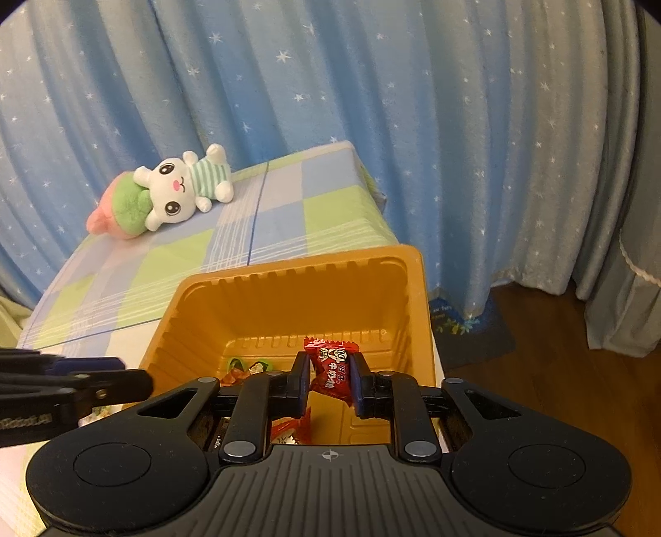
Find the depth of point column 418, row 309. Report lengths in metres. 0.180 metres.
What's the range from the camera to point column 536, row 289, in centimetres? 107.3 centimetres.
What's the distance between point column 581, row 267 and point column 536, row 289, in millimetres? 225 millimetres.
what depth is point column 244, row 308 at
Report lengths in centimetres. 26.9 centimetres.
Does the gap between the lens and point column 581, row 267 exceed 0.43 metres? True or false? True.
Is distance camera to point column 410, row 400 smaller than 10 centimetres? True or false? True.
